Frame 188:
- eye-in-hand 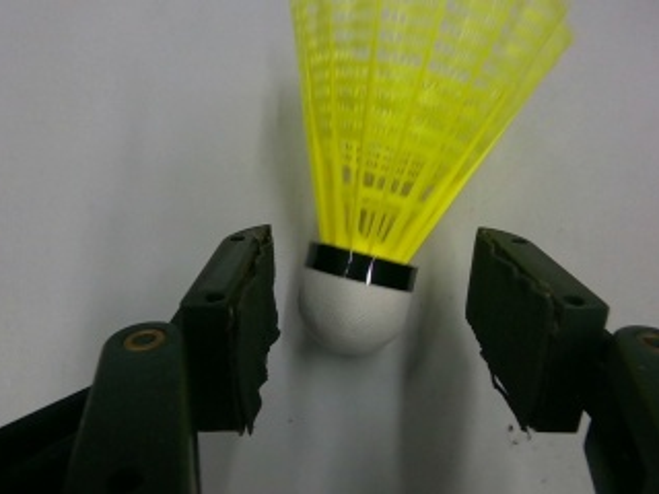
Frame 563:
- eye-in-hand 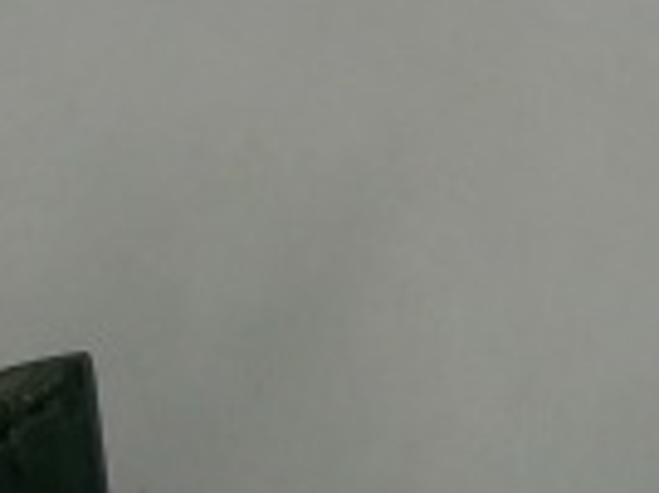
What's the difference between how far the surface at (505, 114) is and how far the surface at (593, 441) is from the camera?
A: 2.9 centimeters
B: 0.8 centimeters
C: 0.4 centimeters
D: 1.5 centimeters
A: 2.9 centimeters
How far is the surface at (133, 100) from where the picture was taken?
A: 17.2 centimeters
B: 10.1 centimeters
A: 17.2 centimeters
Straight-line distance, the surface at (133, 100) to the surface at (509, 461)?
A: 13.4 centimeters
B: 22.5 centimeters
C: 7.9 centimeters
C: 7.9 centimeters
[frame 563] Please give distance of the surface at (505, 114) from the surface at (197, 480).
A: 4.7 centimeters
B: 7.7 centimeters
B: 7.7 centimeters
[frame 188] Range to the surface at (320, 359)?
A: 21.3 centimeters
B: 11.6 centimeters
B: 11.6 centimeters
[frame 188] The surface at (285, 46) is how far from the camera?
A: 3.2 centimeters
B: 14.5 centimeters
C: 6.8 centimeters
B: 14.5 centimeters
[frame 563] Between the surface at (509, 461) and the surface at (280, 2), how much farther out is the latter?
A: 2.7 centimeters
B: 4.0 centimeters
B: 4.0 centimeters
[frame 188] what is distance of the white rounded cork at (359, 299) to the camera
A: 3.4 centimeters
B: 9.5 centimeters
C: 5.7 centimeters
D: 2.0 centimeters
B: 9.5 centimeters
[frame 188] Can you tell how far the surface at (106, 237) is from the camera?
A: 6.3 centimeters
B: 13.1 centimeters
B: 13.1 centimeters
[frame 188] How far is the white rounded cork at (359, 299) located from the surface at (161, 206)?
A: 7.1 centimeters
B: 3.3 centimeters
A: 7.1 centimeters
